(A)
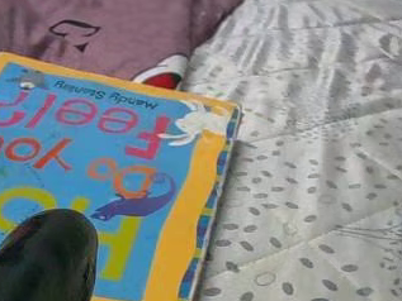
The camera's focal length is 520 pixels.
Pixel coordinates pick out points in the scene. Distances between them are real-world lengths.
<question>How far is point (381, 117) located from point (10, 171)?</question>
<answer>around 28.3 cm</answer>
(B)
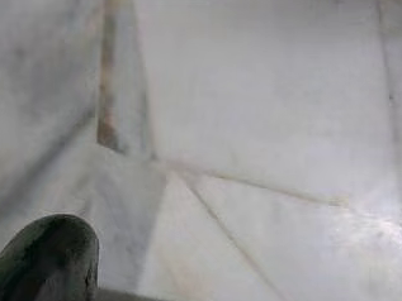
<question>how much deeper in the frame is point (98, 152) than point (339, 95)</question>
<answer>around 12.4 cm</answer>
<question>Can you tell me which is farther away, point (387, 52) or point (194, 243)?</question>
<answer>point (194, 243)</answer>
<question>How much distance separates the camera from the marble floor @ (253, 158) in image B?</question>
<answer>around 65.5 cm</answer>
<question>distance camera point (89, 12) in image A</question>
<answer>around 49.3 cm</answer>
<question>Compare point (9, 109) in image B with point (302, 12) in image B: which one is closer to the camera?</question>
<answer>point (302, 12) in image B</answer>
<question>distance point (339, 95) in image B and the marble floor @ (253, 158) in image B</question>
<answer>around 13.0 cm</answer>
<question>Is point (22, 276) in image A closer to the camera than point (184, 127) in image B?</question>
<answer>yes</answer>
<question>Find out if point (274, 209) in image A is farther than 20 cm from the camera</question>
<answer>yes</answer>
